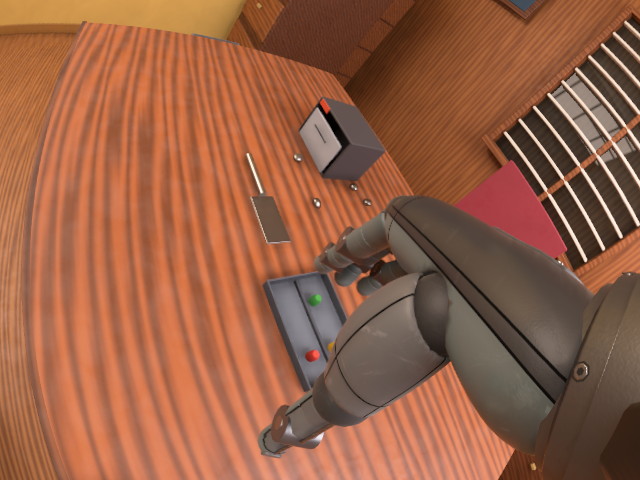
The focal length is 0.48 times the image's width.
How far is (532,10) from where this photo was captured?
1.451m

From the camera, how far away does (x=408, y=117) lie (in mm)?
2572

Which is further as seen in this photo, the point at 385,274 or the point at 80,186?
the point at 80,186

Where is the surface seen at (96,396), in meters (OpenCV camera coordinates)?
(-0.278, 0.195, 0.277)

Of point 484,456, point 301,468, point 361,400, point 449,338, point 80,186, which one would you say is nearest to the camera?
point 449,338

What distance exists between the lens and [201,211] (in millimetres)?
515

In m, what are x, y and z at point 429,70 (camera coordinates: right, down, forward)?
(0.975, -1.509, 2.331)

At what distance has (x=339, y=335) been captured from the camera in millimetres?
103

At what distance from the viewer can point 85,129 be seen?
0.447 meters

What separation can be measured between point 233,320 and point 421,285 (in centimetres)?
40.7

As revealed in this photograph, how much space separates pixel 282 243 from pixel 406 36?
9.382 feet

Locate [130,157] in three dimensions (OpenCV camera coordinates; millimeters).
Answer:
(-351, -153, 481)

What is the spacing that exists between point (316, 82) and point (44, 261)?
108.4 cm

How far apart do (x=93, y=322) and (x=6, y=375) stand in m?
0.904

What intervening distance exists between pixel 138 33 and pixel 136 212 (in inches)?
27.27

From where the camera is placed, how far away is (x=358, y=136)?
0.711 metres

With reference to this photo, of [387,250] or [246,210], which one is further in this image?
[246,210]

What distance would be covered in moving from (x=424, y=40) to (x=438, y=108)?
717 millimetres

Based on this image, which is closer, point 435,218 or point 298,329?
point 435,218

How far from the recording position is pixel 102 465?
23.2 centimetres

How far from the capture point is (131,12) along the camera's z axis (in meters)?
1.642

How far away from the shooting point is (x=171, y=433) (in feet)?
1.006

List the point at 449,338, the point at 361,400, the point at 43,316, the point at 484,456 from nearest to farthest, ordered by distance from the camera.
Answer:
the point at 449,338
the point at 361,400
the point at 43,316
the point at 484,456
